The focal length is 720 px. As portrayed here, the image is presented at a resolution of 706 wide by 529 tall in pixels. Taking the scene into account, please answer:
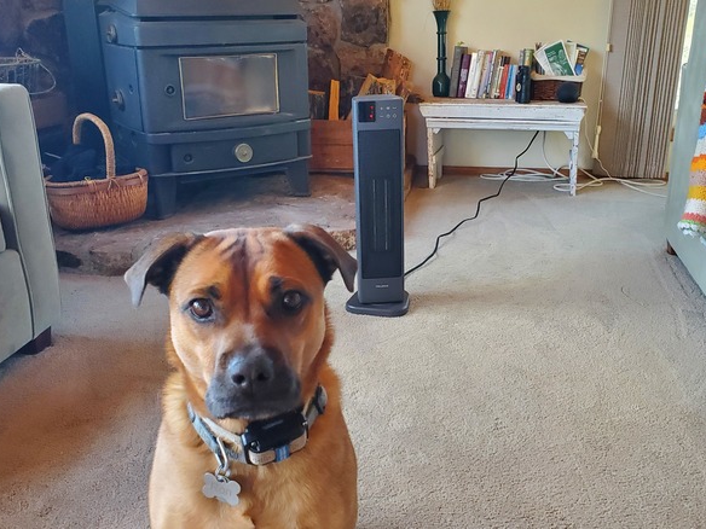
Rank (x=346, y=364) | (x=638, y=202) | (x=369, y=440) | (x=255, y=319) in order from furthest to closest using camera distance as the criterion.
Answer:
(x=638, y=202) > (x=346, y=364) > (x=369, y=440) > (x=255, y=319)

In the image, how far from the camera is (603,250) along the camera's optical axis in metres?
2.79

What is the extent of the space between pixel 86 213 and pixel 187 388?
1.82m

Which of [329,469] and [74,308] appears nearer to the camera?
[329,469]

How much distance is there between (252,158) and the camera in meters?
3.00

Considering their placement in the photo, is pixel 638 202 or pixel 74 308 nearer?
pixel 74 308

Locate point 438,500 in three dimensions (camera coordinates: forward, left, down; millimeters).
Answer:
(1398, -167, 463)

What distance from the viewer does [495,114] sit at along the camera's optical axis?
3573 mm

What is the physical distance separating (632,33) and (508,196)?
106cm

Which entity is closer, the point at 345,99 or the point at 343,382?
the point at 343,382

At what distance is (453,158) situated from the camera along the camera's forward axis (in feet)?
13.5

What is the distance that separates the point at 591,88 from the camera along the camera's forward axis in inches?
150

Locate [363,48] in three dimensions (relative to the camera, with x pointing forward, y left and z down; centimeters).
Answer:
(386, -6, -116)

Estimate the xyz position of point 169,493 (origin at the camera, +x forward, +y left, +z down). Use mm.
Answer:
(1014, 257, 322)

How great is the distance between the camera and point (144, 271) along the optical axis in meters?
1.01

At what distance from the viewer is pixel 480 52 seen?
3.74 meters

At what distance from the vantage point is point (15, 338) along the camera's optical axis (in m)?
1.86

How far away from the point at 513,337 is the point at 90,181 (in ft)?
5.26

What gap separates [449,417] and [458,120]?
7.41 ft

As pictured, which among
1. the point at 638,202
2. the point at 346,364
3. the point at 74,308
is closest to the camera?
the point at 346,364

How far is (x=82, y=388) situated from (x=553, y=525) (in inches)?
46.4

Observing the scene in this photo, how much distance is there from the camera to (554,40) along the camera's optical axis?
148 inches

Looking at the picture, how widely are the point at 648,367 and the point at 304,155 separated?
70.8 inches
